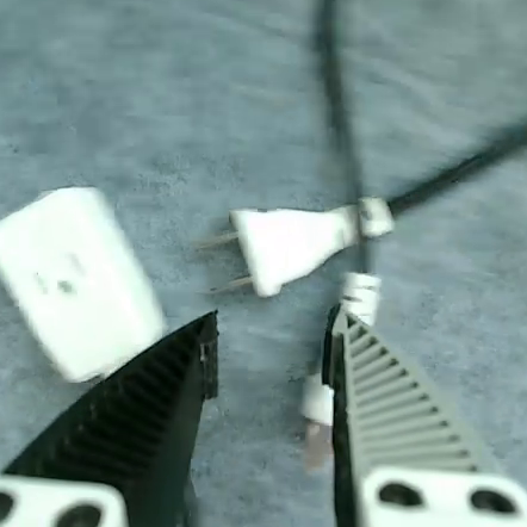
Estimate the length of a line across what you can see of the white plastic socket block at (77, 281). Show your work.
True size ≈ 3.3 cm
Edge pixels: (22, 314), (133, 249)
Size in pixels = √((133 − 22)² + (314 − 249)²) = 129 px
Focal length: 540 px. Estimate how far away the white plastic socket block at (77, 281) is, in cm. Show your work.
Distance from the camera = focal length × true size / size in pixels = 540 × 3.3 / 129 = 13.8 cm
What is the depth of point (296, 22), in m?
0.13
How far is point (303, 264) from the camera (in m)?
0.14
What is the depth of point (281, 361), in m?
0.15
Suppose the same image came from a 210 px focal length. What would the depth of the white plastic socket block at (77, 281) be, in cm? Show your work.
Distance from the camera = focal length × true size / size in pixels = 210 × 3.3 / 129 = 5.4 cm
